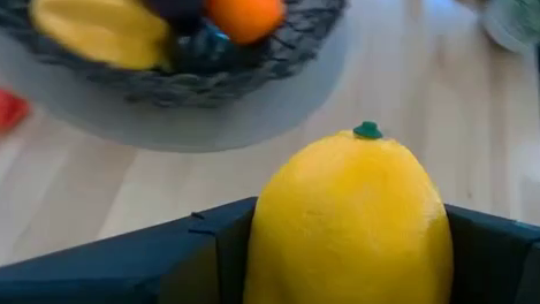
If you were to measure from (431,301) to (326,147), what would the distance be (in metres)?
0.041

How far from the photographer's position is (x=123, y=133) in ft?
1.125

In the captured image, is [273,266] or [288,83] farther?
[288,83]

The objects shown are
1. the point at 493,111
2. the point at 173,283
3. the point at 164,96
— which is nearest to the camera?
the point at 173,283

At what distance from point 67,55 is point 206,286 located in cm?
26.1

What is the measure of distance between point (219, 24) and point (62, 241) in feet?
0.730

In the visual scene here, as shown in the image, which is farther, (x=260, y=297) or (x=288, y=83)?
(x=288, y=83)

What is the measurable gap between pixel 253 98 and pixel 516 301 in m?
0.342

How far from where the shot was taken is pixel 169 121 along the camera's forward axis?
14.07 inches

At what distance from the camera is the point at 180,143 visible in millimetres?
352

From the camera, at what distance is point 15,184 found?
1.011 ft

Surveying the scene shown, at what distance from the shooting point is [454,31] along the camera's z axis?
510 mm

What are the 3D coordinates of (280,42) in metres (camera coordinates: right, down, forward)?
(0.011, -0.113, 0.385)

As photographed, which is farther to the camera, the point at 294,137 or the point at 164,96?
the point at 294,137

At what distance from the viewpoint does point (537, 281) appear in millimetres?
57

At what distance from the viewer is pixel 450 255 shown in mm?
80

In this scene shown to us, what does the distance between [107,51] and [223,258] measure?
0.912 feet

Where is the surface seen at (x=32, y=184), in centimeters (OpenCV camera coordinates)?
(-18.4, 2.6, 31.1)

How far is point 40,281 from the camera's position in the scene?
43 millimetres

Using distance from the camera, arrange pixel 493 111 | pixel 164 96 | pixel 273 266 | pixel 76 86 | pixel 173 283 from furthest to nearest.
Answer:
pixel 493 111, pixel 76 86, pixel 164 96, pixel 273 266, pixel 173 283

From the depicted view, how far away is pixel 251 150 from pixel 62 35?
0.176 meters

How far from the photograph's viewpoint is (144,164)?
13.31 inches

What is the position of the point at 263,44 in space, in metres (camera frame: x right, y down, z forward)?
(-0.006, -0.108, 0.379)
